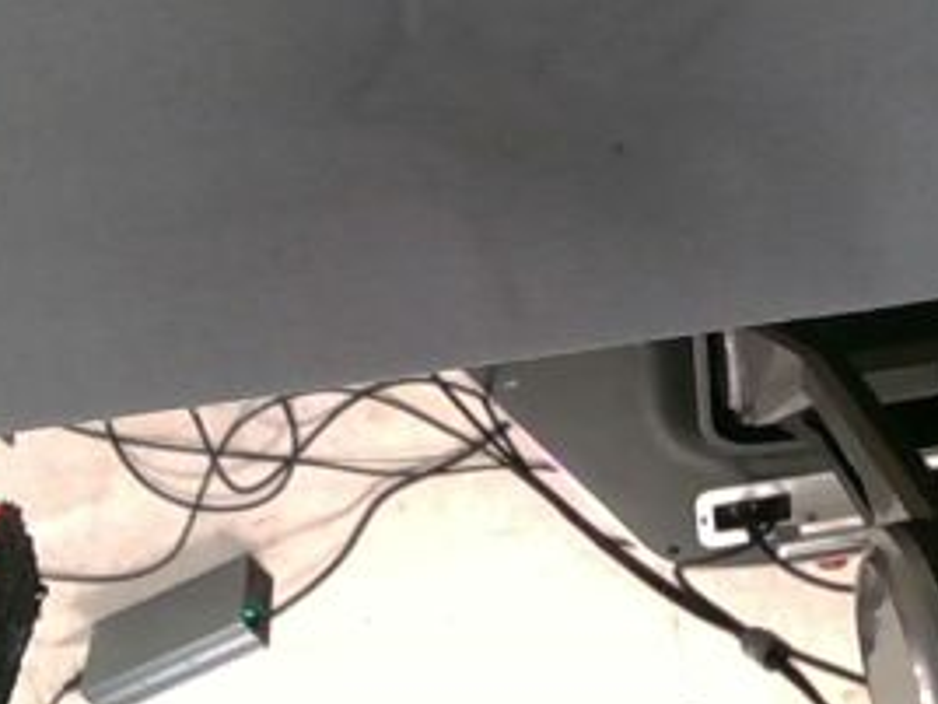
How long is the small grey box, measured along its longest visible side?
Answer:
around 0.22 meters
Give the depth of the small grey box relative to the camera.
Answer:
around 1.41 meters
